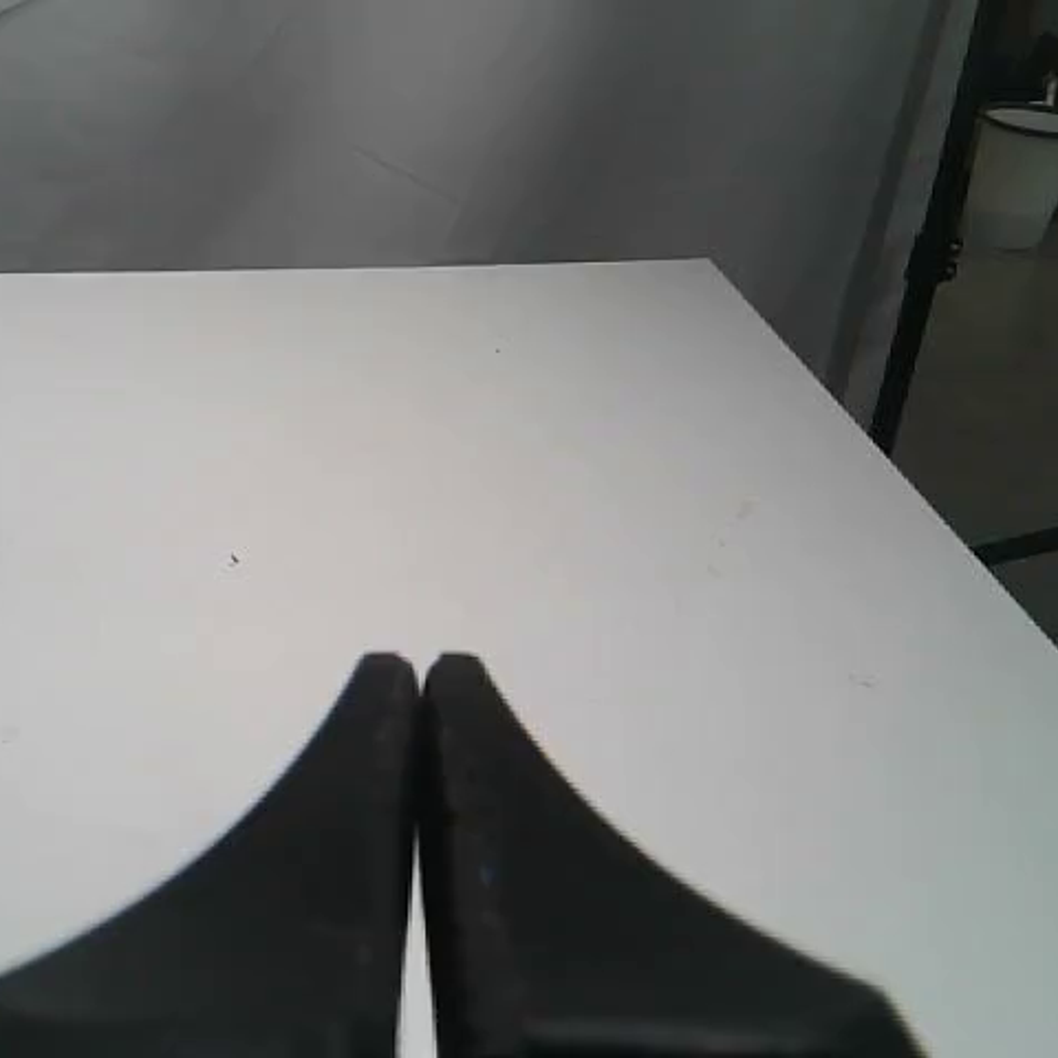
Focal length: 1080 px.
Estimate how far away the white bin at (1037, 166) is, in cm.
307.6
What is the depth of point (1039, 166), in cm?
294.7
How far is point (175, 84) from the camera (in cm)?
84.0
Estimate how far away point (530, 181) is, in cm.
91.4
